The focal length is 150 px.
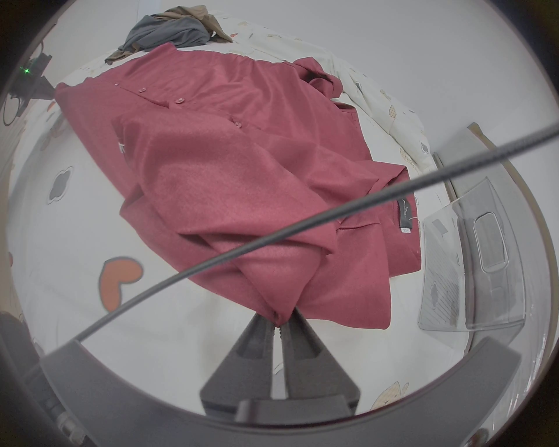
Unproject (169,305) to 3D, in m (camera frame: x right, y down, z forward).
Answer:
(-0.068, 0.050, 0.074)

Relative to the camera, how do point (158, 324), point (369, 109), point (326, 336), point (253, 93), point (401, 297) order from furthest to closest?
point (369, 109), point (253, 93), point (401, 297), point (326, 336), point (158, 324)

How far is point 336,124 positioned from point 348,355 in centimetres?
27.7

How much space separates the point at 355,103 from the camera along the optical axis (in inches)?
14.09

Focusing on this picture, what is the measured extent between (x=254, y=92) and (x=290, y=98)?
2.12 inches

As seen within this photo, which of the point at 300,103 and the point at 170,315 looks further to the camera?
the point at 300,103

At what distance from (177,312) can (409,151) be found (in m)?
0.592

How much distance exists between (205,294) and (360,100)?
0.572 metres

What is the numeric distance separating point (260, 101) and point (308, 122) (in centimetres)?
7.3

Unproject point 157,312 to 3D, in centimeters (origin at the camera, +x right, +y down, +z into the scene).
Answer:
(-7.6, 5.5, 6.9)

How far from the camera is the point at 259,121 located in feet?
0.540

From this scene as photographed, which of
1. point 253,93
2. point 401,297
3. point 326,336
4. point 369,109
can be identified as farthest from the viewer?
point 369,109

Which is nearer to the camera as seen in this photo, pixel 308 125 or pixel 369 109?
pixel 308 125

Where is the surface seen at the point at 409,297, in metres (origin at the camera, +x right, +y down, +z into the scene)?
(0.168, 0.095, 0.144)

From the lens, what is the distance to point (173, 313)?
7.3cm

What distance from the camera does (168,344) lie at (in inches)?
2.52

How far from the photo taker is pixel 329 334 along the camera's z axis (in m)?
0.100

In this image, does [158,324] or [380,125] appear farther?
[380,125]

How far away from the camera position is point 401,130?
31.9cm

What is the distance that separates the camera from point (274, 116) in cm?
17.3

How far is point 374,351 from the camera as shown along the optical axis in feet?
0.342

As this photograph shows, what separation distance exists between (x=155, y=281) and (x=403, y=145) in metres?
0.591

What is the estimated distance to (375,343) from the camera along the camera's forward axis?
0.353 feet
